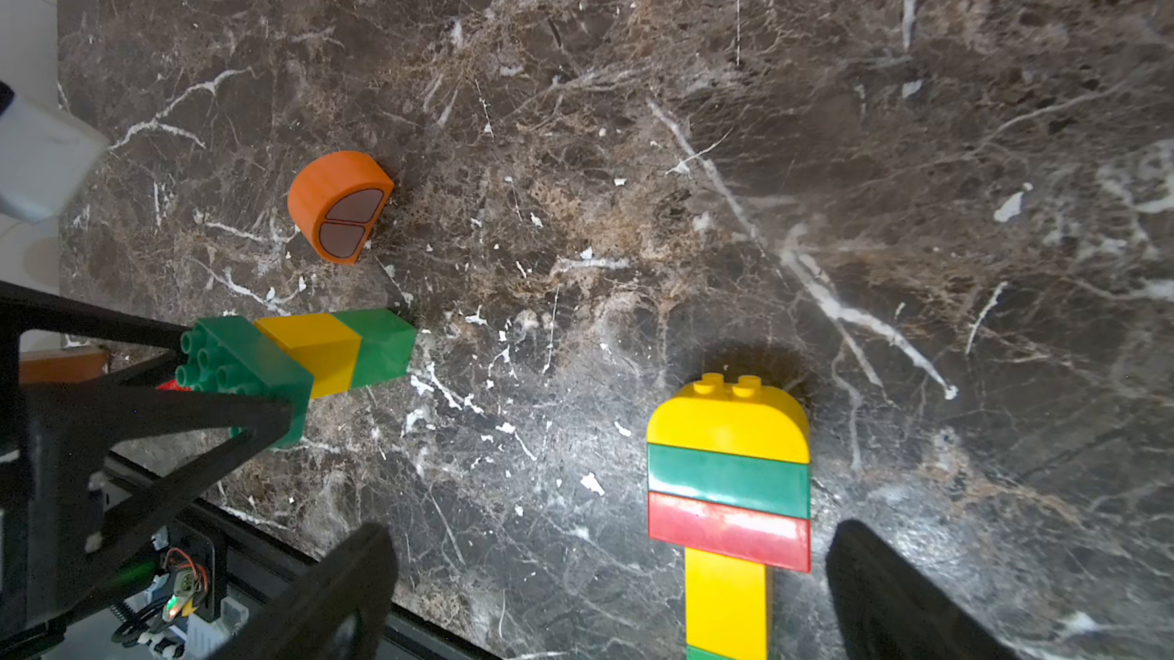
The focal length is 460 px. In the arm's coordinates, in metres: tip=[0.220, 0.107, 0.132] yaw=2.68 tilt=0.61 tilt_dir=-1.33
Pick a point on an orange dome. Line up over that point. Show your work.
Orange dome: at (340, 204)
Where the gripper would land: (713, 423)
Error right in the image ~ -0.225 m
Error up in the image ~ 0.095 m
Image right, in the arm's axes = (cos(yaw), sin(yaw)) = (cos(2.68), sin(2.68)) = (-0.895, 0.445)
Image up, in the arm's axes = (-sin(yaw), cos(yaw)) = (-0.445, -0.895)
Move = error right * image right + error up * image up = -0.225 * (-0.895, 0.445) + 0.095 * (-0.445, -0.895) = (0.159, -0.185) m
Target = tip + move = (0.220, 0.107) + (0.159, -0.185) = (0.379, -0.078) m
Length of the move = sqrt(0.159**2 + (-0.185)**2) = 0.244 m
Already lined up (within 0.02 m)? 0.244 >= 0.02, so no
